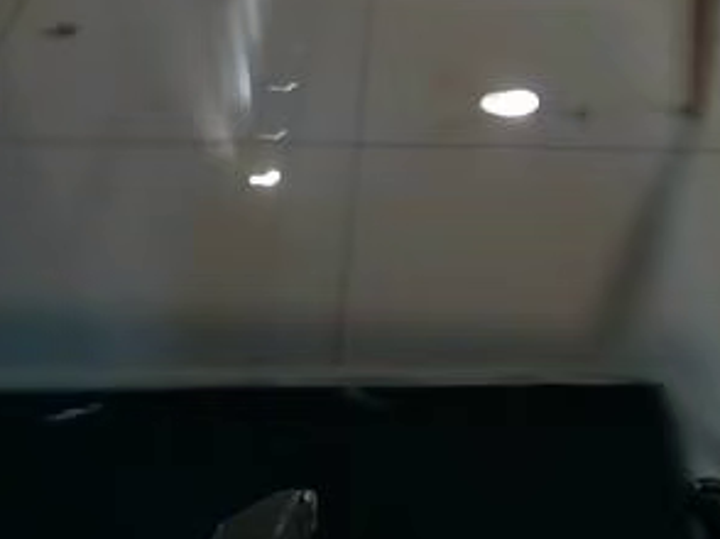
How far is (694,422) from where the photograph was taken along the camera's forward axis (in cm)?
97.0

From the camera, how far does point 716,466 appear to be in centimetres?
93.0

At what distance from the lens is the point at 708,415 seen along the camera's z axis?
974mm

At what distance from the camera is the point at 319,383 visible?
1.029 meters
